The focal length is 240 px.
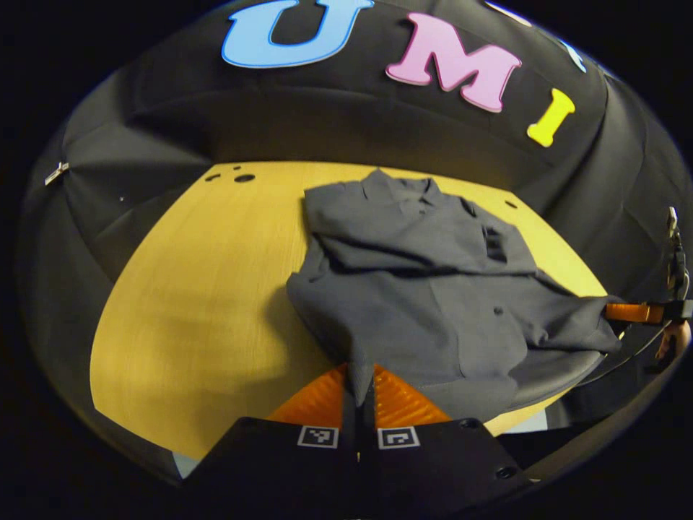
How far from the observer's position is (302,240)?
0.343 m

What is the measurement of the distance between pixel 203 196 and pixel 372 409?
53.6cm

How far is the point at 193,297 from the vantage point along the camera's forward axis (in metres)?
0.243

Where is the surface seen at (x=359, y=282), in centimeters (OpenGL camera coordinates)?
(1.5, -3.0, -27.2)

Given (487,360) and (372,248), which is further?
(372,248)

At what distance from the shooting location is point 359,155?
2.017 ft

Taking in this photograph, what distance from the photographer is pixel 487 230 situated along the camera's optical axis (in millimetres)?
334

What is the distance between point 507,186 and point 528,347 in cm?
78.9

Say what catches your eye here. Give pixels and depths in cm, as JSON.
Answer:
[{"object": "yellow wooden table", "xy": [188, 310], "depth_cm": 22.7}, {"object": "grey shirt", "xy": [426, 289], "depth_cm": 27.0}]

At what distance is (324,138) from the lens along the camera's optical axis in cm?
54.9

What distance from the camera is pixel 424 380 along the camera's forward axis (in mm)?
172

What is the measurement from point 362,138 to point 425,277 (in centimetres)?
49.2

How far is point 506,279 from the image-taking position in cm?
30.6

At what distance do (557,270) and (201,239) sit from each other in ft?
2.473

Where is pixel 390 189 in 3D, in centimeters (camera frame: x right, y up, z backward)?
(9.8, 18.3, -49.8)

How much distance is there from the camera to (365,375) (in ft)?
0.387

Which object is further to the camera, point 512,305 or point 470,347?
point 512,305

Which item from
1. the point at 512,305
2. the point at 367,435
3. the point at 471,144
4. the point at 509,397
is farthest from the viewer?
the point at 471,144
